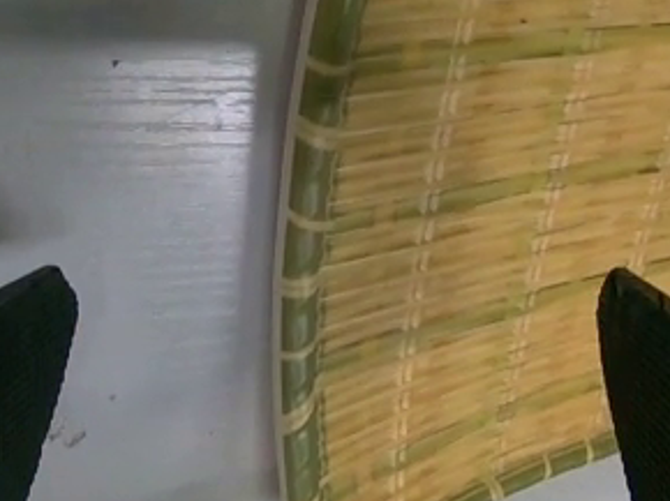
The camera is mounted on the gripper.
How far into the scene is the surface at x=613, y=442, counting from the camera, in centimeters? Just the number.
27.0
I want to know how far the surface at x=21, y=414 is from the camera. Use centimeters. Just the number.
13.1
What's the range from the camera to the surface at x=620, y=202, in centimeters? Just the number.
22.3
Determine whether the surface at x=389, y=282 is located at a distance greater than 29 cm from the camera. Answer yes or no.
no
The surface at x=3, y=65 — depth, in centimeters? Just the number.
14.0
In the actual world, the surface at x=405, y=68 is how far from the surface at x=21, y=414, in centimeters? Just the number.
8.8
